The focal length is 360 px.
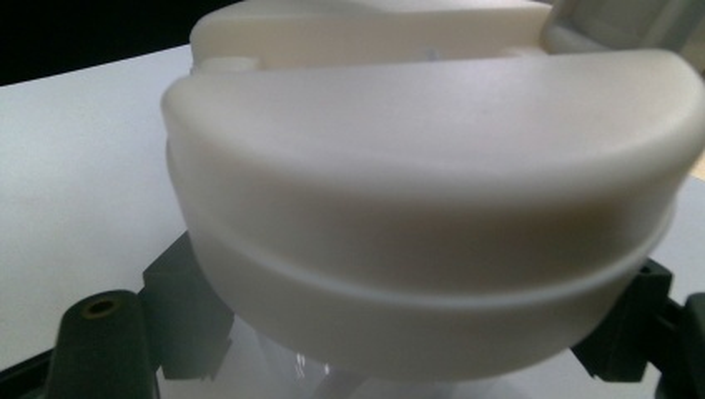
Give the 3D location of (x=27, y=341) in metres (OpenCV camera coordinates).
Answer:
(-0.124, 0.055, 0.137)

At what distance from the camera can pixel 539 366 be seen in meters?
0.131

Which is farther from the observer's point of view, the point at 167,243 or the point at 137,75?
the point at 137,75

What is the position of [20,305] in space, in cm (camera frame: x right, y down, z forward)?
(-13.8, 4.4, 15.0)

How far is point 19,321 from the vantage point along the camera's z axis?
14.4 centimetres

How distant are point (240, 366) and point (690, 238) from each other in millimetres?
219

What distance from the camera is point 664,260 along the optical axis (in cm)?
16.9

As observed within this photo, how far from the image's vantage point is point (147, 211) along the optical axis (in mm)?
194

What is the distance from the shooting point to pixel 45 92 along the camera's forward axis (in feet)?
1.009

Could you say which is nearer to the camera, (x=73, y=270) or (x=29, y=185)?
(x=73, y=270)

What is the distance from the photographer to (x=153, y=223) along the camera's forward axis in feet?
0.614

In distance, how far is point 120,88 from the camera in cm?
31.4

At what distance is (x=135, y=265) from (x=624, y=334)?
181 millimetres

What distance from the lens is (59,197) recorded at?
0.203 m

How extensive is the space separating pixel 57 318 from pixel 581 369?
203 mm

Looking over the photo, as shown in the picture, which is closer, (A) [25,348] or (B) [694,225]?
(A) [25,348]

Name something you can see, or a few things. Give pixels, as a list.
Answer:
- white lid (431,167)
